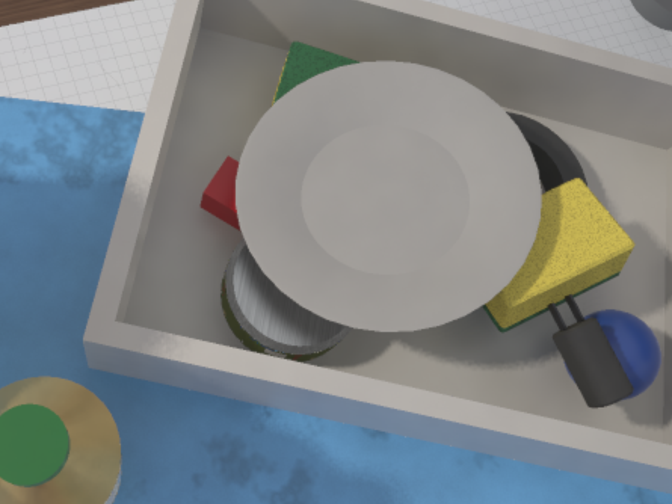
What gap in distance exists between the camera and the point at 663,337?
0.57 m

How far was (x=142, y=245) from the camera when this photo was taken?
0.50 m

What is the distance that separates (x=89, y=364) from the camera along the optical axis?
464 mm

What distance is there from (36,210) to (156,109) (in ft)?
0.36

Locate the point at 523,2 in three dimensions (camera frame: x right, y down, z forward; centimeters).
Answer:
(14.3, -19.3, 64.2)

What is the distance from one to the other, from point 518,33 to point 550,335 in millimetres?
198

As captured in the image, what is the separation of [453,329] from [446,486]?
98 millimetres

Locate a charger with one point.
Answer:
(591,358)

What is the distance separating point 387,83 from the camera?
512 mm

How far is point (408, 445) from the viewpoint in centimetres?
50.7

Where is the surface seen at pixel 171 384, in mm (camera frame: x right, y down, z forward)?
(-98, 78, 478)

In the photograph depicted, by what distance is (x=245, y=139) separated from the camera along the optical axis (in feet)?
1.78

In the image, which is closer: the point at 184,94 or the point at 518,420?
the point at 518,420

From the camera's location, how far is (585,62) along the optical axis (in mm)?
541

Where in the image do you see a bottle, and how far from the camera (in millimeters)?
[36,457], 298 millimeters

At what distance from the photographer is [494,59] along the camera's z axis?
0.55 meters

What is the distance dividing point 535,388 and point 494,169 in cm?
14.8

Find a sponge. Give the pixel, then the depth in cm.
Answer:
[562,255], 48.6 cm
